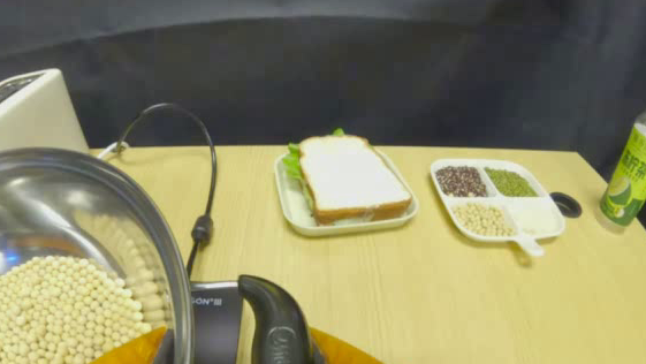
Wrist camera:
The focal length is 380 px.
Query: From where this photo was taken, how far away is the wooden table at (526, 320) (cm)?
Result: 28.5
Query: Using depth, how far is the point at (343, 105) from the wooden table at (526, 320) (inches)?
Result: 18.4
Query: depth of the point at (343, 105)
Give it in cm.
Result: 61.7
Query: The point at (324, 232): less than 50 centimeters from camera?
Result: yes
